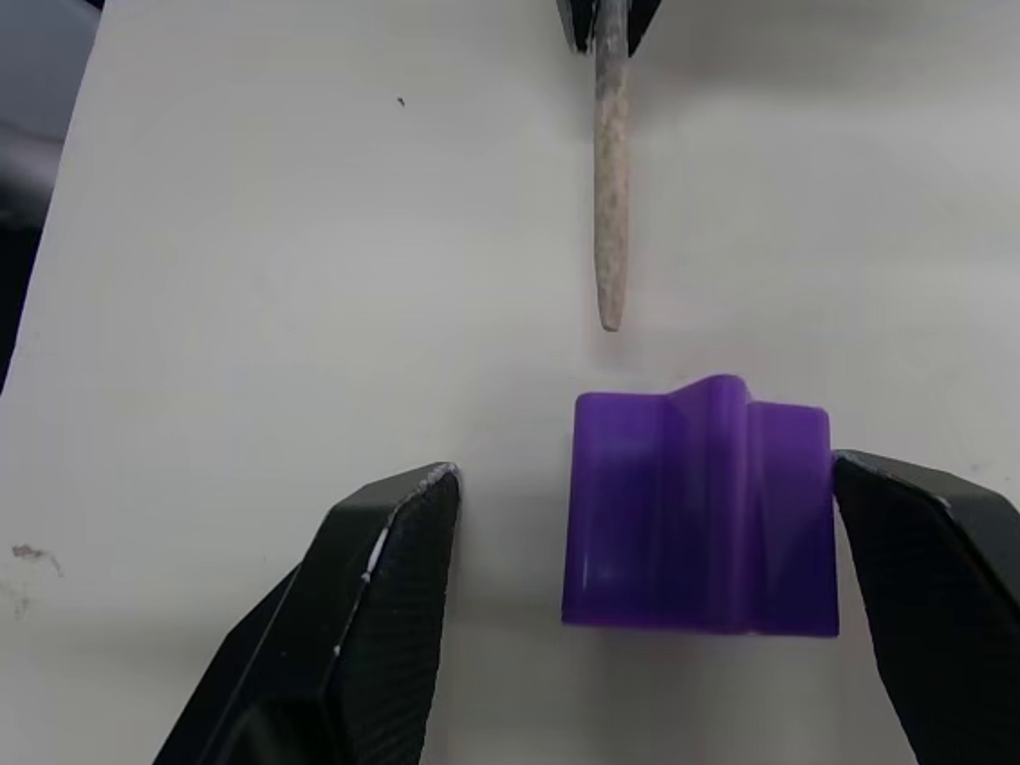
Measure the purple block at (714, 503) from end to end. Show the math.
Physical span ≈ 3.3 cm
Opposite edges: (570, 499), (832, 508)
Span in pixels = √((832 − 570)² + (508 − 499)²) = 262 px
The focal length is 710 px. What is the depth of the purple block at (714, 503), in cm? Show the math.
Depth = focal length × physical span ÷ span in pixels = 710 × 3.3 ÷ 262 = 8.9 cm
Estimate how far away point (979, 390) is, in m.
0.114
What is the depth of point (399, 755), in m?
0.076
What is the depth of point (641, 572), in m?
0.088
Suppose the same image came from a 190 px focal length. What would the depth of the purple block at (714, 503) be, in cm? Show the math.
Depth = focal length × physical span ÷ span in pixels = 190 × 3.3 ÷ 262 = 2.4 cm
